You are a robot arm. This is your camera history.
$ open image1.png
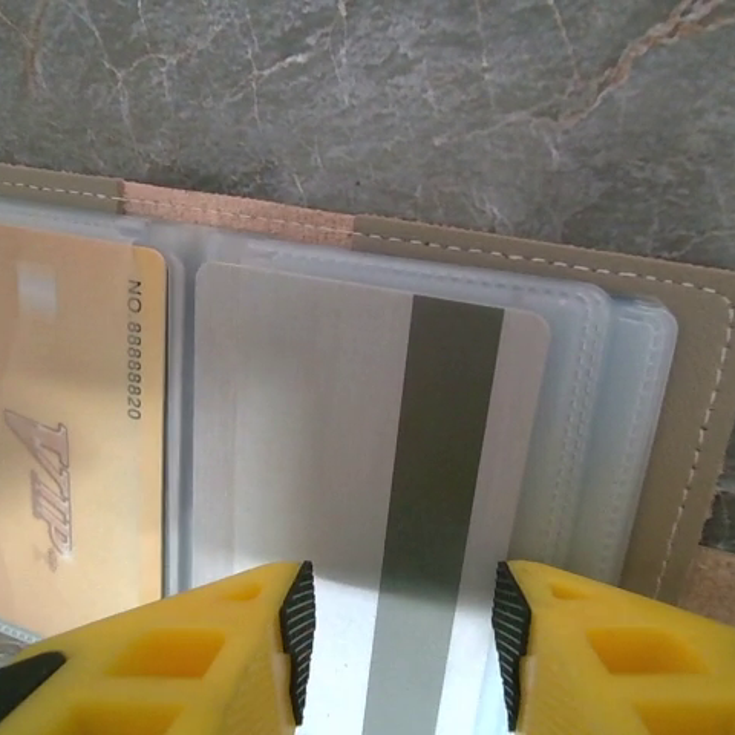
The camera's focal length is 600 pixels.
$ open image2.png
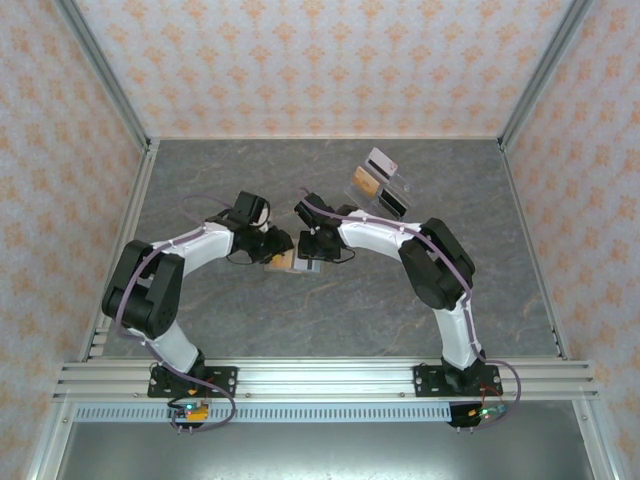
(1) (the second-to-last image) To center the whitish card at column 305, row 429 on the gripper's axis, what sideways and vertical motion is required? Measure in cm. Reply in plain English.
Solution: 1.6cm to the left and 2.1cm up in the gripper's own frame.
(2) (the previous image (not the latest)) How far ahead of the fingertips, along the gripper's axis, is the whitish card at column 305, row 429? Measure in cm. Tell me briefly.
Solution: The whitish card at column 305, row 429: 1.3cm.
